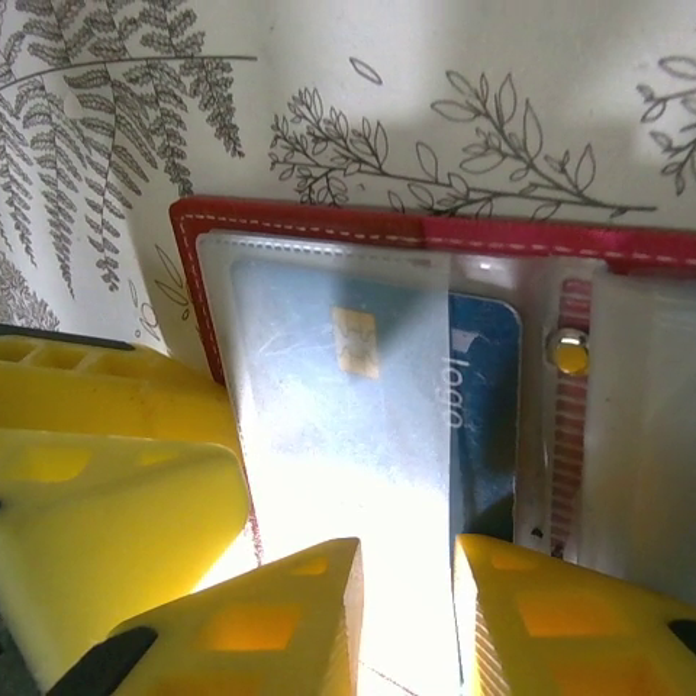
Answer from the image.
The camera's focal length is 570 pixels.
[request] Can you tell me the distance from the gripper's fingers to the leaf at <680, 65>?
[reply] 7.9 centimetres
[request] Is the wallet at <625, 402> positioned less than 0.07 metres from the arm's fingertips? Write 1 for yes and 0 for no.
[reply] 1
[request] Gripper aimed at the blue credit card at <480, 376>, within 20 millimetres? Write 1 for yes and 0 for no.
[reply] 0
